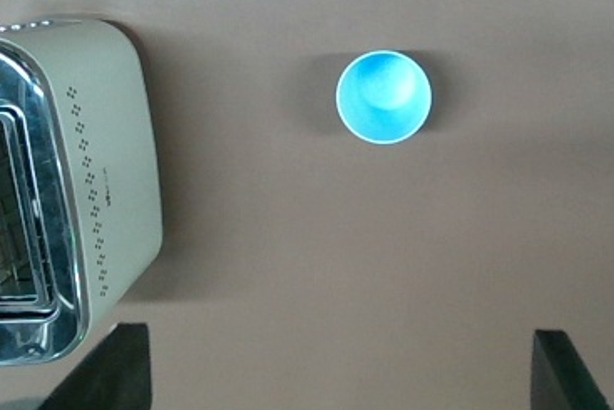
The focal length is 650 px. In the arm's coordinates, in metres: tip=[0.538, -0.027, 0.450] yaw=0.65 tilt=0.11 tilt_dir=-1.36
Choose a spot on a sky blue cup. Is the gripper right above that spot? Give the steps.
Sky blue cup: at (383, 96)
Going straight down, the gripper lands at: (393, 97)
Offset right in the image: about -0.009 m
Offset up in the image: about 0.002 m
Image right, in the arm's axes = (cos(yaw), sin(yaw)) = (cos(0.65), sin(0.65)) = (0.796, 0.605)
Image up, in the arm's axes = (-sin(yaw), cos(yaw)) = (-0.605, 0.796)
Move = offset right * image right + offset up * image up = -0.009 * (0.796, 0.605) + 0.002 * (-0.605, 0.796) = (-0.008, -0.004) m
Goal = tip + move = (0.538, -0.027) + (-0.008, -0.004) = (0.530, -0.031) m
Distance to move = sqrt((-0.008)^2 + (-0.004)^2) = 0.009 m
Lined up (within 0.02 m)? 0.009 < 0.02, so yes
